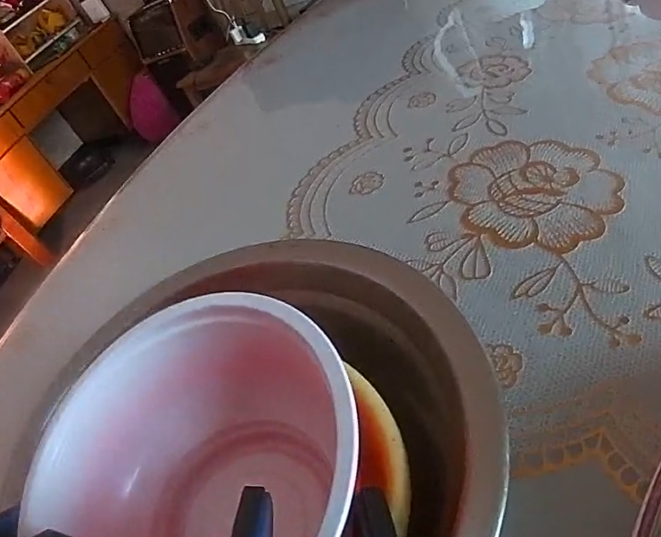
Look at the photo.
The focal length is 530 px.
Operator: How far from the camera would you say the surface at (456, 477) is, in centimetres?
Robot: 11.4 centimetres
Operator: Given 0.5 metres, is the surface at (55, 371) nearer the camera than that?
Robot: Yes
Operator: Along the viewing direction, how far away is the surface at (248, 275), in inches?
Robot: 7.7 inches
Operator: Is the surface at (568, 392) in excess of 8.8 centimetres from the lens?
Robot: Yes
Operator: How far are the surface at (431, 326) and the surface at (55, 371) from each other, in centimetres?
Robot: 25.4 centimetres
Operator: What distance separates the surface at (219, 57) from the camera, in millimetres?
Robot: 2127 millimetres
